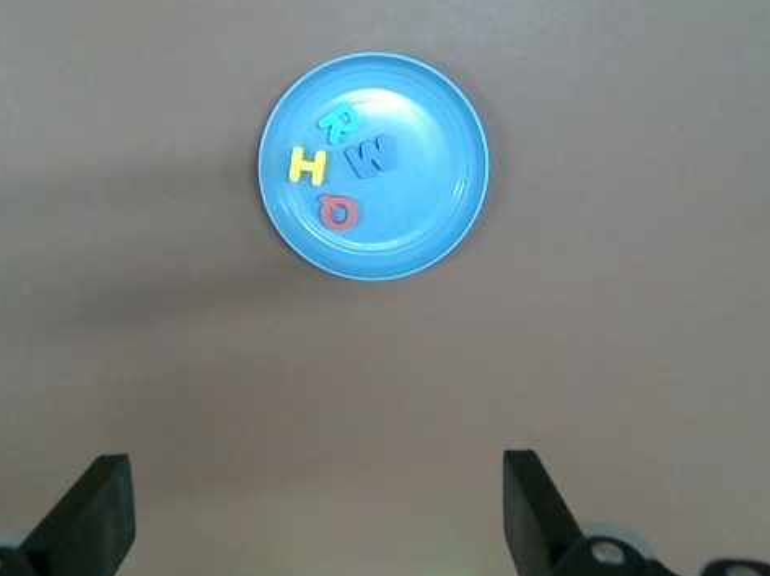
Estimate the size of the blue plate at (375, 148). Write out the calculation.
Physical size ≈ 19.6 cm
Opposite edges: (259, 165), (487, 165)
Size in pixels = 487 - 259 = 228 px
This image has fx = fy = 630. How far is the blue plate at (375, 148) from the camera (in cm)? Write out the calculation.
Distance = focal length × physical size / size in pixels = 630 × 19.6 / 228 = 54.2 cm
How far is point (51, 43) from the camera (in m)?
0.53
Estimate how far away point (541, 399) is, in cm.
61.9
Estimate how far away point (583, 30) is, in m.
0.54
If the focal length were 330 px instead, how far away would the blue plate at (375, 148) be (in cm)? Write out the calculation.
Distance = focal length × physical size / size in pixels = 330 × 19.6 / 228 = 28.4 cm
